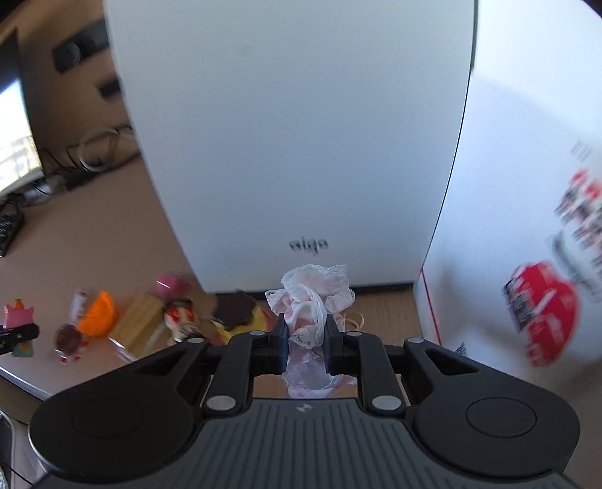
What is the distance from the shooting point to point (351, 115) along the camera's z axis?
14.8 cm

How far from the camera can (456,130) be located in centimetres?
15.8

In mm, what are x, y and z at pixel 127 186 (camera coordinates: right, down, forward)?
(-363, -133, 458)

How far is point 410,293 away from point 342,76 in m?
0.215

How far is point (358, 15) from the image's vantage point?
10.5 cm

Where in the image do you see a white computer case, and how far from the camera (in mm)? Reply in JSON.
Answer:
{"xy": [285, 124], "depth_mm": 147}

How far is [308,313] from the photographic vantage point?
0.395 ft

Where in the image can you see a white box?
(527,225)

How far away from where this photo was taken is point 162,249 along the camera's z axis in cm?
33.1

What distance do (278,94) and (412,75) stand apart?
0.254 feet

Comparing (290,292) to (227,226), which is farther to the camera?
(227,226)

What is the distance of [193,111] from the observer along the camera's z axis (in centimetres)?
13.2

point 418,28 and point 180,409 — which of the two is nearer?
point 180,409

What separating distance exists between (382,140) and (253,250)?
122 mm

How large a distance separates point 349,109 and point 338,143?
0.022 meters

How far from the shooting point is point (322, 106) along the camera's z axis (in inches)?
5.60

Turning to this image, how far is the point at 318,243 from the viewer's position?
0.708 feet

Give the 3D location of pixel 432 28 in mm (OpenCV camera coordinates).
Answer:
(68, -127, 109)

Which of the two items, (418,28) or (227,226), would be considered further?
(227,226)
